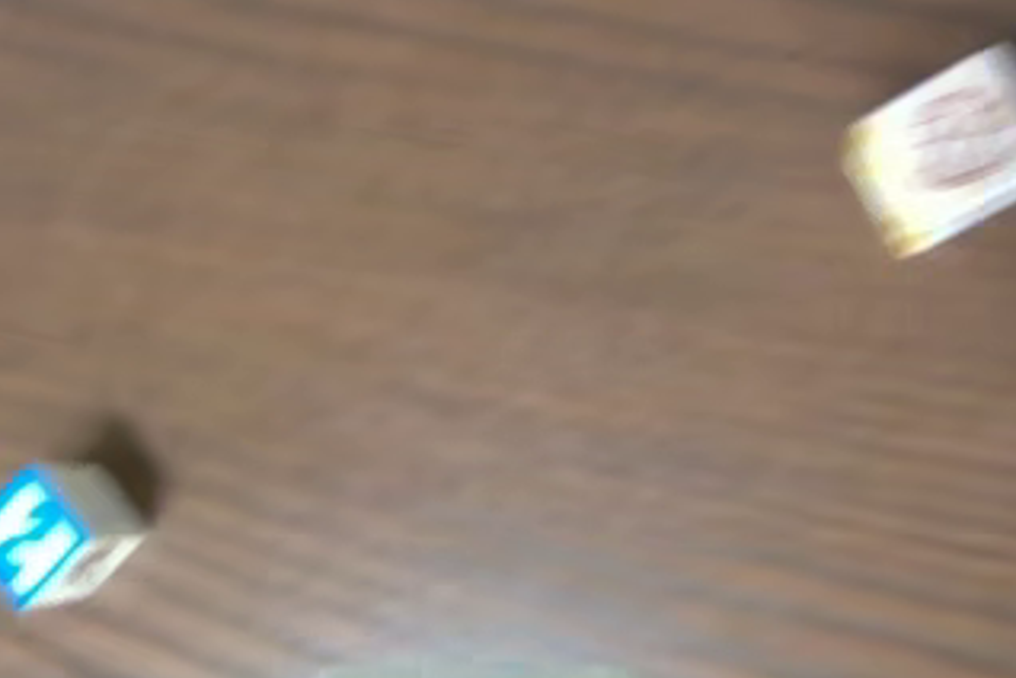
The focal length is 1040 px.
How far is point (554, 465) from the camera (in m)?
0.277
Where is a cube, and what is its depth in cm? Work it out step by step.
Pixel: (59, 532)
Opposite edges: (0, 587), (111, 476)
Size in pixels = sqrt((111 - 0)^2 + (587 - 476)^2) = 157 px
Physical size ≈ 4.5 cm
Distance = focal length * physical size / size in pixels = 1040 * 4.5 / 157 = 29.8 cm
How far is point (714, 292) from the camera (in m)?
0.265
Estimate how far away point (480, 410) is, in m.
0.283
